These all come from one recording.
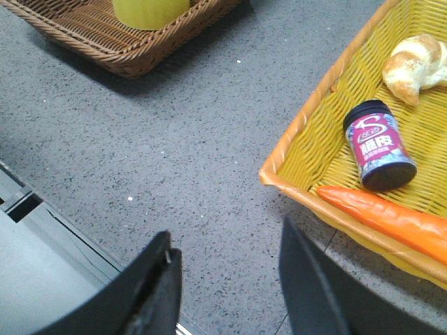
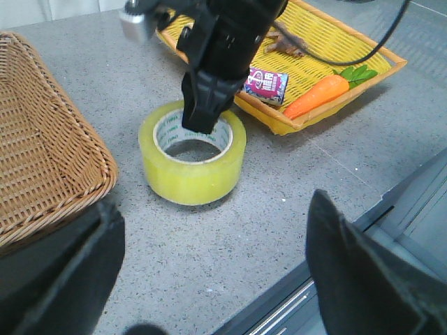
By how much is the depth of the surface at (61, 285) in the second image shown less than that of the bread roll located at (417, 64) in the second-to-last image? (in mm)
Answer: 307
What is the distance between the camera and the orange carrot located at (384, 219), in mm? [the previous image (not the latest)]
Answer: 289
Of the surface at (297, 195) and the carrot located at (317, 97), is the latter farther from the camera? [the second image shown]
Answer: yes
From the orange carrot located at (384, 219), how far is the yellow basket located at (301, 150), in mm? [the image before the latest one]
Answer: 88
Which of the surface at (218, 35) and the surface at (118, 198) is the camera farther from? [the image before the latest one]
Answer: surface at (218, 35)
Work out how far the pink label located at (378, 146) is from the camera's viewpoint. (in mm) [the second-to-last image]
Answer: 312
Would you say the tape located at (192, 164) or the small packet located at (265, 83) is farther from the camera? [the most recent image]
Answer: small packet
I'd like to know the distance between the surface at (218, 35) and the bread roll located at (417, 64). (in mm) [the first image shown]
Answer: 261
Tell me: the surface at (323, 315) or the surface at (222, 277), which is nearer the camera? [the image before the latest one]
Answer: surface at (323, 315)
